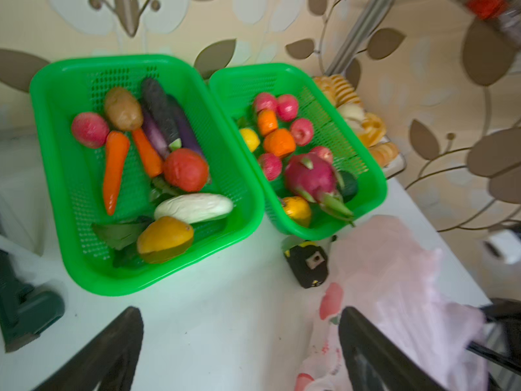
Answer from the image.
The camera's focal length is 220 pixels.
### If you had to point to where the basket at <51, 142> is, would you point left or right of centre?
left

### With the potato in the right hand and the basket at <51, 142> in the left, each pinched across its width, which hand has the larger gap between its fingers, right arm or left arm?
left arm

